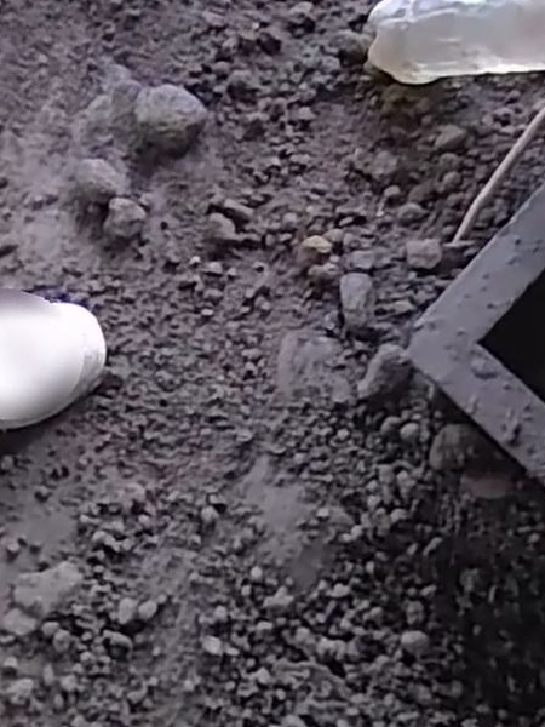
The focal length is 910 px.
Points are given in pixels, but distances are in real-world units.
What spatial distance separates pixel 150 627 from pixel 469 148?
47.8 centimetres

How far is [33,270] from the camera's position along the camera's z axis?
0.803 meters

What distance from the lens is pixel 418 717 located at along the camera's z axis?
706 mm

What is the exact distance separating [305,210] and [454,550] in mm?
301

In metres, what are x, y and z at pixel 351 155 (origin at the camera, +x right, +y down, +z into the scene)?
(0.071, -0.185, 0.794)

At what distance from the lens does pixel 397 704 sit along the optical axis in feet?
2.318

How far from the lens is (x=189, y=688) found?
2.362 ft

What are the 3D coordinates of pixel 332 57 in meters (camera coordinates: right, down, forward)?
(0.056, -0.283, 0.820)

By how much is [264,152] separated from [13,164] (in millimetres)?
236

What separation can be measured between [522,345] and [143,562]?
1.103 feet

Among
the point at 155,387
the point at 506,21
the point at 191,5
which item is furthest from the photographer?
the point at 191,5

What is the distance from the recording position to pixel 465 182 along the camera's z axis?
77.7cm

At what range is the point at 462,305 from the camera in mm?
663

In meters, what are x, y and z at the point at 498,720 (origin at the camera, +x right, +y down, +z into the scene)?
(0.168, 0.262, 0.713)

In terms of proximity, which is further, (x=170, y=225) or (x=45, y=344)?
(x=170, y=225)

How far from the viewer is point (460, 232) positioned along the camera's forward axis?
2.445ft

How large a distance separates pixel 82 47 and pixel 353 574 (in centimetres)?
53.9

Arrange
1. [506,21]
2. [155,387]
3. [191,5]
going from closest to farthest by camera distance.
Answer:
[506,21] → [155,387] → [191,5]

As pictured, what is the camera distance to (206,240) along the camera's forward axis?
0.796 m

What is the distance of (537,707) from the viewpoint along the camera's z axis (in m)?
0.724

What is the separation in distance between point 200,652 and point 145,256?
32.6 cm

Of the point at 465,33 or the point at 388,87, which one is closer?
the point at 465,33

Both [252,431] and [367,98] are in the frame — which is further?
[367,98]
